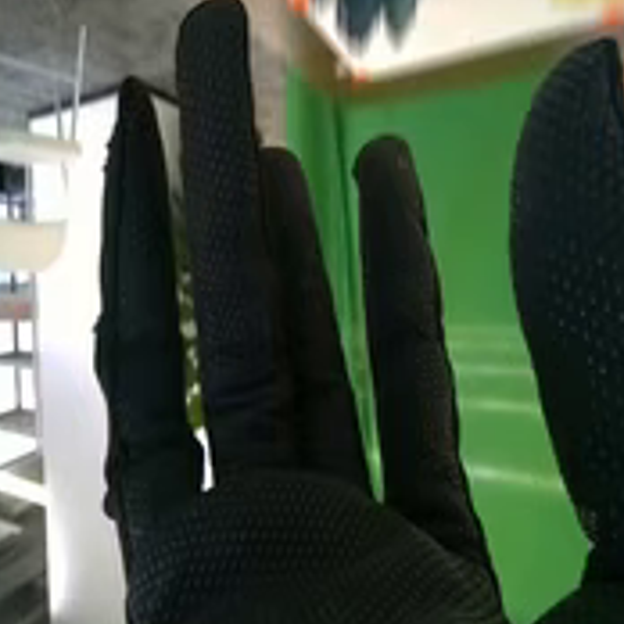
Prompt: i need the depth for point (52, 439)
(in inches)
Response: Depth: 109.9 inches.

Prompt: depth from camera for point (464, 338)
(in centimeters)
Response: Roughly 109.2 centimeters from the viewpoint.

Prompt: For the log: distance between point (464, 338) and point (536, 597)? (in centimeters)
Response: Looks like 42.3 centimeters.

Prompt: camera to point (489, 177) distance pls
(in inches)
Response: Approximately 40.8 inches.

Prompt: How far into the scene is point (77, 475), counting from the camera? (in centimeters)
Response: Its depth is about 272.8 centimeters.

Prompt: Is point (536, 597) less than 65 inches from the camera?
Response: Yes.

